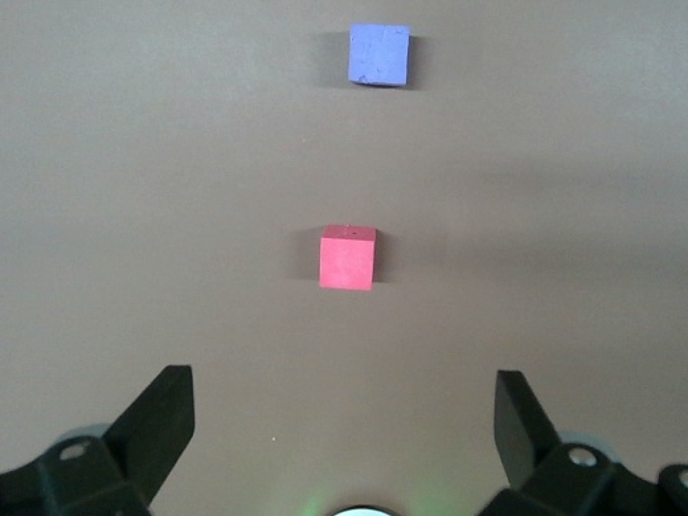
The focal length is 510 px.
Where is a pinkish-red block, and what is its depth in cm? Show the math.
Location: (348, 246)
Endpoints: (344, 289), (349, 225)
Apparent size = √((349 - 344)² + (289 - 225)²) = 64 px
Physical size ≈ 7.6 cm
Distance = focal length · physical size / apparent size = 510 · 7.6 / 64 = 60.6 cm
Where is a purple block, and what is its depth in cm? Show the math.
Location: (377, 44)
Endpoints: (377, 85), (380, 24)
Apparent size = √((380 - 377)² + (85 - 24)²) = 61 px
Physical size ≈ 6.2 cm
Distance = focal length · physical size / apparent size = 510 · 6.2 / 61 = 51.8 cm
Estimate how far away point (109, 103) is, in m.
0.610
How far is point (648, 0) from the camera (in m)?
0.573
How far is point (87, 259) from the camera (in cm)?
64.9
